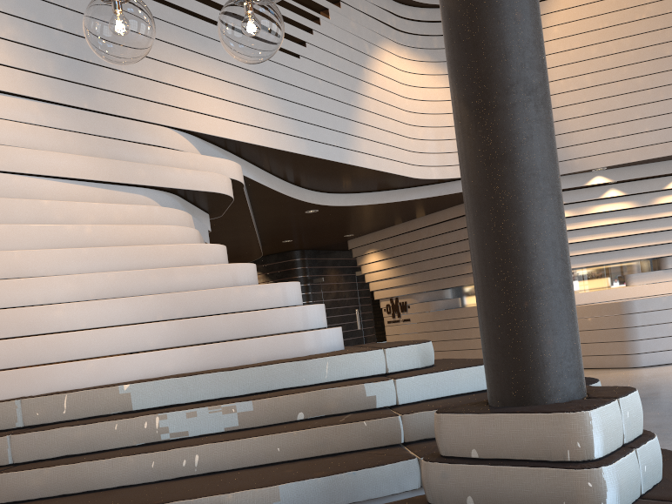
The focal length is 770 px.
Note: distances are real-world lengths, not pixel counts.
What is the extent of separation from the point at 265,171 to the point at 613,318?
5136mm

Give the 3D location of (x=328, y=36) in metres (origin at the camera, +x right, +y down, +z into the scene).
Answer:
(-0.08, -2.42, 8.99)

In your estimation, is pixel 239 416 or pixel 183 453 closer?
pixel 183 453

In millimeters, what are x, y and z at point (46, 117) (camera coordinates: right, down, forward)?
(-2000, -918, 5439)

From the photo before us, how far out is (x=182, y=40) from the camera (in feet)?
22.3

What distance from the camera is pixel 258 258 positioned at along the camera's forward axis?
14862mm

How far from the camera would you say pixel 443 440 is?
9.53ft

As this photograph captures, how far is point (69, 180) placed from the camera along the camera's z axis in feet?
17.9

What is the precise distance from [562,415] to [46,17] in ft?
15.3

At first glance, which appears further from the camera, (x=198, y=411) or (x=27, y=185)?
(x=27, y=185)

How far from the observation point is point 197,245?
552 cm

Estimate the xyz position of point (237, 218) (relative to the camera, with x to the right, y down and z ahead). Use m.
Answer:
(-1.21, -0.41, 9.49)

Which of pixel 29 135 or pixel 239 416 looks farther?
pixel 29 135

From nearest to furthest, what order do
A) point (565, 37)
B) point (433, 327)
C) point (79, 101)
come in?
point (79, 101), point (565, 37), point (433, 327)

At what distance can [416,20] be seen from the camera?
1086 cm

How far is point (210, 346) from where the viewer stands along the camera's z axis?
4839mm

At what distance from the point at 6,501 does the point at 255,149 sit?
450cm

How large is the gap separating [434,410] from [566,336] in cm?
159

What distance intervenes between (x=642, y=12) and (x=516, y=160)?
859cm

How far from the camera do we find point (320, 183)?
9914 mm

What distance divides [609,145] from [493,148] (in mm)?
8103

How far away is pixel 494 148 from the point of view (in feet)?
9.53

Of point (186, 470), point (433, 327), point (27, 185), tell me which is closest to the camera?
point (186, 470)
